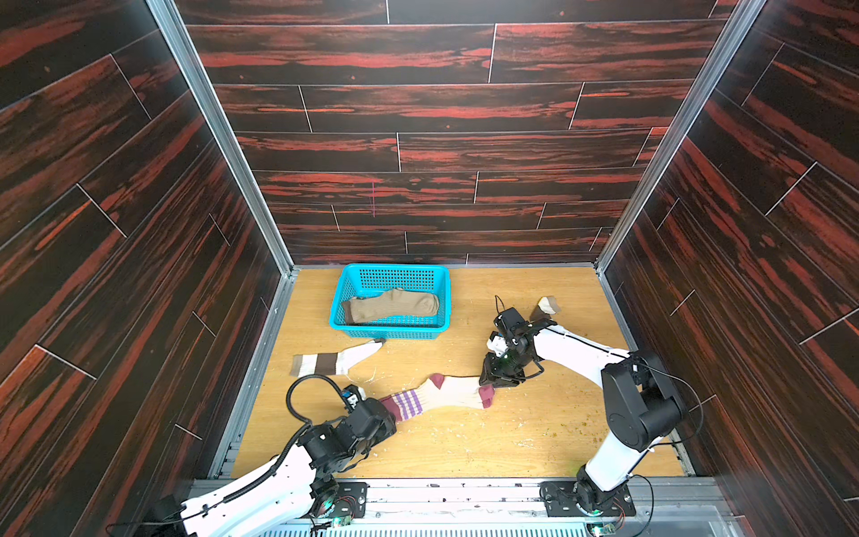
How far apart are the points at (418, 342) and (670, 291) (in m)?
0.725
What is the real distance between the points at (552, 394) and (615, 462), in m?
0.353
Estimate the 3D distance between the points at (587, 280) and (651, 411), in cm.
77.8
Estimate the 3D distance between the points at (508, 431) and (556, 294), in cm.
51.7
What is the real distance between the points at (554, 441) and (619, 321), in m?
0.528
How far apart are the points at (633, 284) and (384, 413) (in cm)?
89.9
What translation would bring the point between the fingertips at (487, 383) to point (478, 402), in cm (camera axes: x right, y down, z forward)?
-2.8, 4.5, -1.5
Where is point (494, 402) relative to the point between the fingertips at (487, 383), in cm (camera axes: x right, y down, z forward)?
2.1, 5.2, 0.5
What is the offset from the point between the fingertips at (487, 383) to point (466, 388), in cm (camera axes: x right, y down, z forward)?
-5.6, 1.3, 0.4
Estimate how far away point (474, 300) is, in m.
1.128
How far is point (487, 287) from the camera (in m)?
1.169
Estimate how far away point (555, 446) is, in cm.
83.1
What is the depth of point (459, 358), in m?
1.003
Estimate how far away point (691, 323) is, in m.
0.831
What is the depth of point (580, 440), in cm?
84.1
